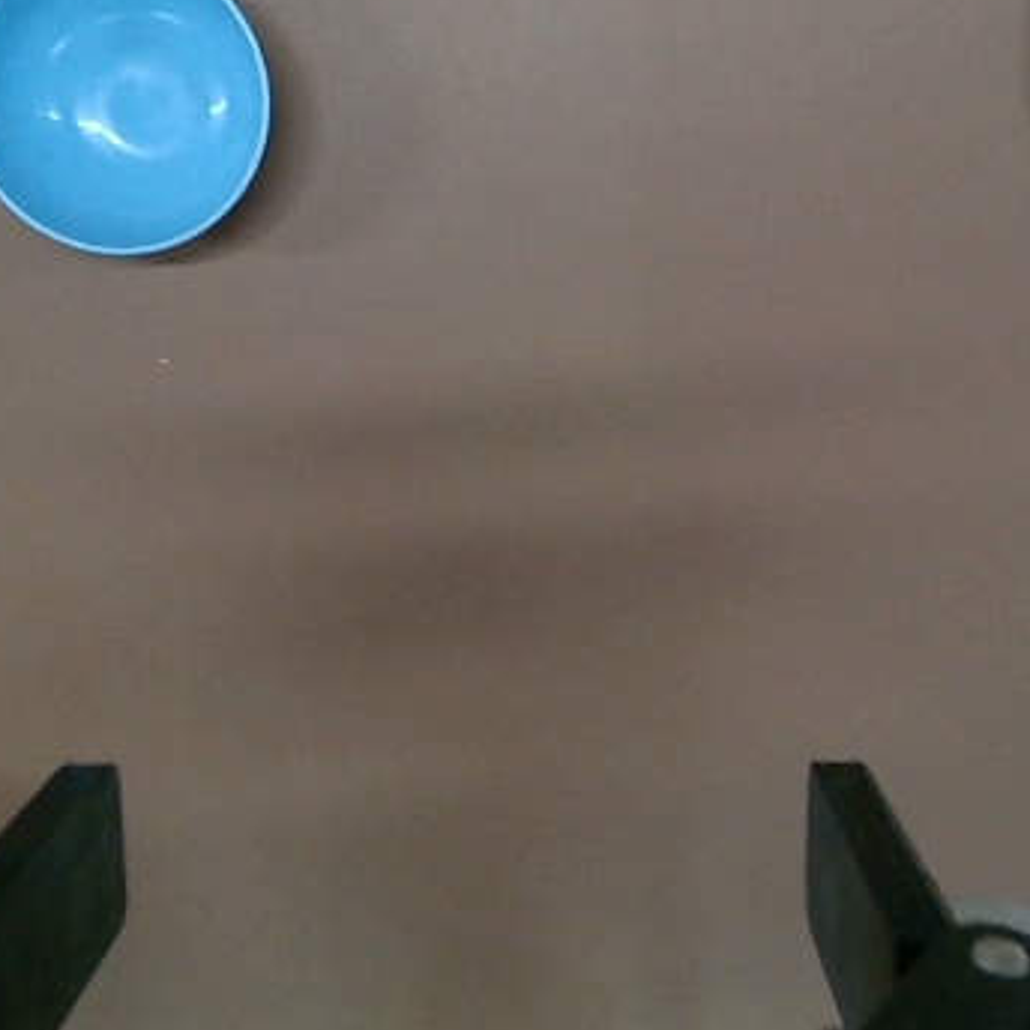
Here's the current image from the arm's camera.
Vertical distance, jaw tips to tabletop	16.5 inches.
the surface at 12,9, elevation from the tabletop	1.6 inches.
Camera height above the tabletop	22.4 inches.
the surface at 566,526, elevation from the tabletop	0.0 inches.
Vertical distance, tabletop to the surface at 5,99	1.2 inches.
